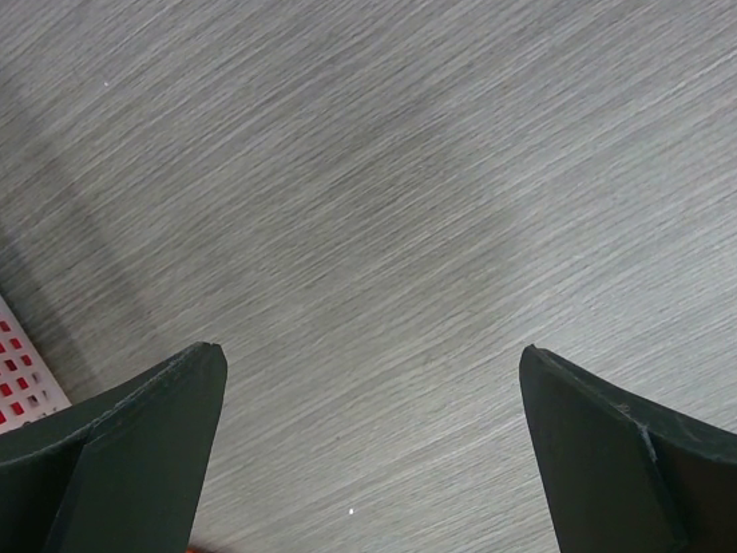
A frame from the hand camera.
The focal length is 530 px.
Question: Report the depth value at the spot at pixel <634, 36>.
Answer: 23.3 centimeters

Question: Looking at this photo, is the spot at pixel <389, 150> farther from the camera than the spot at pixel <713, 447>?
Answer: yes

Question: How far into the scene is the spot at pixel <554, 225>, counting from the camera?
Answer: 24.8 centimeters

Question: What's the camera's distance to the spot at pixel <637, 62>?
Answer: 23.4 centimeters

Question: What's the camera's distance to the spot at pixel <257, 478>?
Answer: 28.9 centimeters

